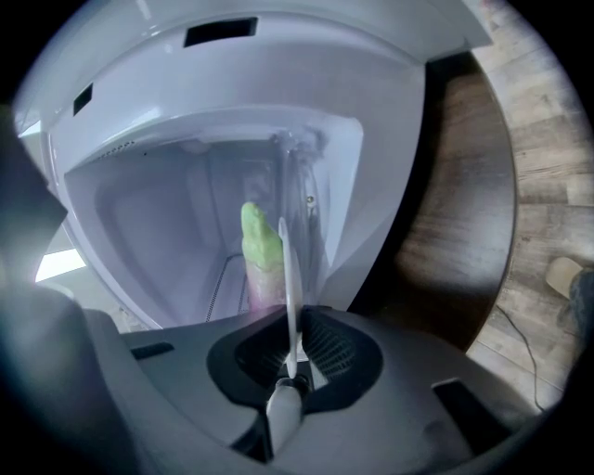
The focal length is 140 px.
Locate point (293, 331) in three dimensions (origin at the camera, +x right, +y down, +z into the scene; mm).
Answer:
(-3, 72, 92)

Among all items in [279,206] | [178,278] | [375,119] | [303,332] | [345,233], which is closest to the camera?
[375,119]

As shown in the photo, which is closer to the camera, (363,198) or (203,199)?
(363,198)

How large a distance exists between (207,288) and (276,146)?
317 millimetres

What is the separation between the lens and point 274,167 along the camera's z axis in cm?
28.0

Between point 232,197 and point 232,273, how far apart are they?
0.610ft

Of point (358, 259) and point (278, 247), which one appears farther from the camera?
point (278, 247)

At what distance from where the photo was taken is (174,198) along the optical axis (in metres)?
0.16

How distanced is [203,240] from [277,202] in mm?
186

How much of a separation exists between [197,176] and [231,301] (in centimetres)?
26.0

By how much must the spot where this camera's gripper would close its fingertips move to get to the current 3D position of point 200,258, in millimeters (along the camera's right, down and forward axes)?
(-182, -7, 133)

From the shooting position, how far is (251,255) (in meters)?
0.10

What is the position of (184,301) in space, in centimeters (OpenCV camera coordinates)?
(-17.1, 10.2, 16.4)

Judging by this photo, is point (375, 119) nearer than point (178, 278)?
Yes

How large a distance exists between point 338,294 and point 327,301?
0.01 meters

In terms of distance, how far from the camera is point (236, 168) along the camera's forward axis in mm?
262

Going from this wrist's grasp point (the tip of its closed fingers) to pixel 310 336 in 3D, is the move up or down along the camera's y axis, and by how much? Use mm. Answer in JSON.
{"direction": "down", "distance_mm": 21}

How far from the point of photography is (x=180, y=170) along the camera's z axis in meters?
0.16

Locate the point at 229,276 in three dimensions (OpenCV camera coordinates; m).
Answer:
(-0.168, 0.102, 0.316)

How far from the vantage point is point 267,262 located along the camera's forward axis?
0.10m

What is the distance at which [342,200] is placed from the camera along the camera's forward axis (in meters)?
0.06

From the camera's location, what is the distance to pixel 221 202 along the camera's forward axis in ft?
0.96

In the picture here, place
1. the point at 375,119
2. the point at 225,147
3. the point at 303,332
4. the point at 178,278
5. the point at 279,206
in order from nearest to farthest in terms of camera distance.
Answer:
the point at 375,119 < the point at 303,332 < the point at 178,278 < the point at 225,147 < the point at 279,206

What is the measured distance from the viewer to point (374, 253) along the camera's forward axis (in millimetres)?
76

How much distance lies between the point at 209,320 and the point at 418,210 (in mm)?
324

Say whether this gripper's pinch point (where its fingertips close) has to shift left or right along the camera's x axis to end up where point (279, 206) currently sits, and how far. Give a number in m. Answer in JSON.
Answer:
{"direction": "left", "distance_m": 0.037}

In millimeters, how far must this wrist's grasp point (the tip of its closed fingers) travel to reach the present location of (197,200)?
251
